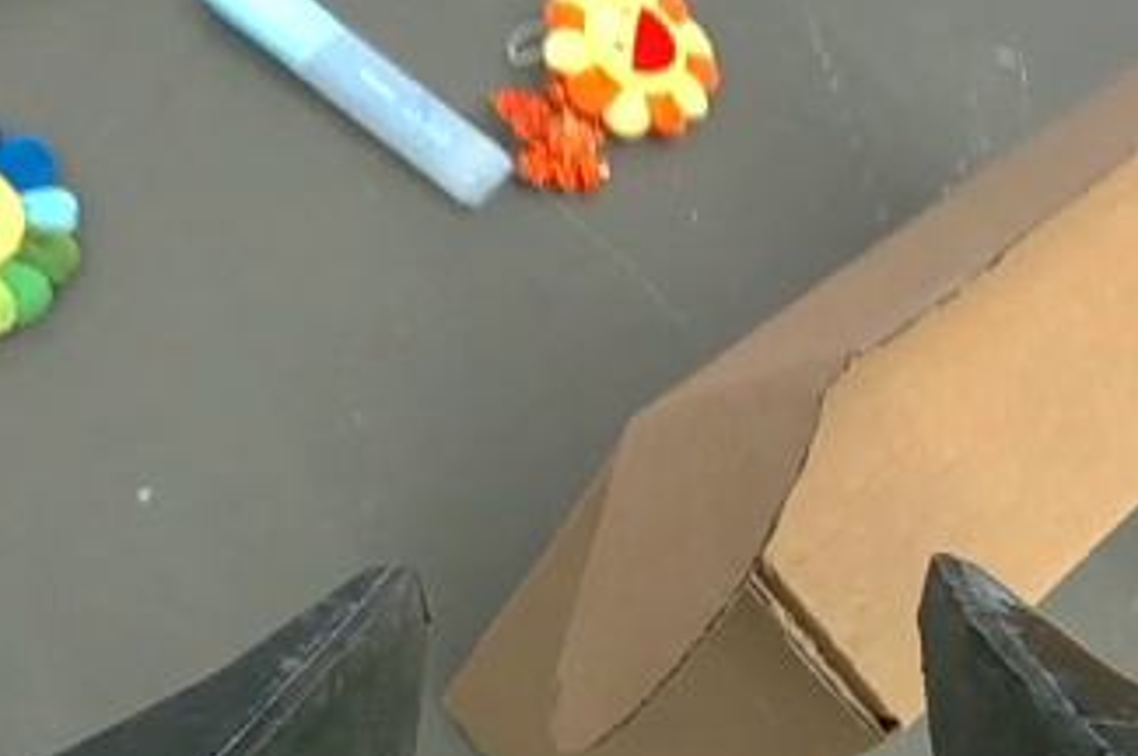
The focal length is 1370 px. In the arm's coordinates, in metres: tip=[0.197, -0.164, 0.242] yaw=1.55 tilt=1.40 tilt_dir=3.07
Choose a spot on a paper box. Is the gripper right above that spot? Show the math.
Paper box: at (985, 390)
Spot straight below the gripper: (599, 694)
Offset right in the picture ≈ 0.068 m
Offset up in the picture ≈ 0.063 m
Picture right, in the arm's axes = (cos(yaw), sin(yaw)) = (cos(1.55), sin(1.55)) = (0.021, 1.000)
Picture up, in the arm's axes = (-sin(yaw), cos(yaw)) = (-1.000, 0.021)
Move = offset right × picture right + offset up × picture up = 0.068 × (0.021, 1.000) + 0.063 × (-1.000, 0.021) = (-0.062, 0.069) m
Goal = tip + move = (0.197, -0.164) + (-0.062, 0.069) = (0.135, -0.095) m
Distance to move = √((-0.062)² + 0.069²) = 0.093 m
Lined up (within 0.02 m)? 0.093 ≥ 0.02, so no
